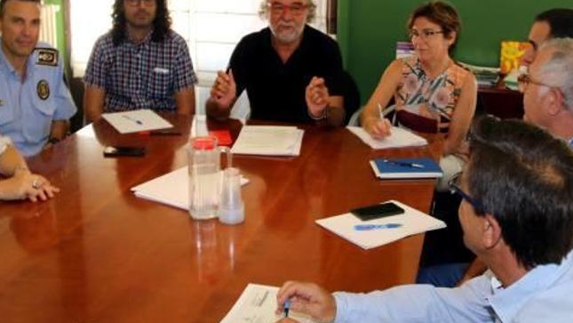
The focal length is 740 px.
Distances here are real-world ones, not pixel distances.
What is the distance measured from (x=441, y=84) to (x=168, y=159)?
4.29 ft

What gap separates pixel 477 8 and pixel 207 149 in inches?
108

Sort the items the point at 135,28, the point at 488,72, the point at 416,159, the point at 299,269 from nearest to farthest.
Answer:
the point at 299,269
the point at 416,159
the point at 135,28
the point at 488,72

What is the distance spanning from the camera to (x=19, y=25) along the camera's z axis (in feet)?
9.50

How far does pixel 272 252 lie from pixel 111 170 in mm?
781

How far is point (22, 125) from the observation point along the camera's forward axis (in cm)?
298

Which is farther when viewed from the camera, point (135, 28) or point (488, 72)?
point (488, 72)

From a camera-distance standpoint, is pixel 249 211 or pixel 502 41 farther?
pixel 502 41

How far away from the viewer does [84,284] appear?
1570 millimetres

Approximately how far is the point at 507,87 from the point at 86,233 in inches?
110

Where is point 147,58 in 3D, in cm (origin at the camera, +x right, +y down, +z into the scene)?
(-64, -47, 338)

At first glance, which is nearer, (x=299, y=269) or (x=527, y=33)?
(x=299, y=269)

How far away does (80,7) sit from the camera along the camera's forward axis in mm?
4818

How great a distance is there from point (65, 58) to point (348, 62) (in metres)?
1.88

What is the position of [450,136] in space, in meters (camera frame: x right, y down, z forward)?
(0.66, -0.10, 3.03)

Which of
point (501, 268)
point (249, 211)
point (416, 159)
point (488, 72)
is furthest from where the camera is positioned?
point (488, 72)

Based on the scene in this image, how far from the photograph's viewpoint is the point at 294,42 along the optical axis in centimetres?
327

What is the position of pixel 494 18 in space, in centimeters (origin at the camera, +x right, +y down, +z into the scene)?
(119, -82, 429)

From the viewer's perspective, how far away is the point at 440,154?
2.62m

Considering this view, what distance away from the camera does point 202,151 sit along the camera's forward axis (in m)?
2.02

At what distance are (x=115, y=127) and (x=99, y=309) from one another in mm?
1418

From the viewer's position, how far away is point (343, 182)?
2.28m

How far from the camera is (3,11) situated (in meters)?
2.93
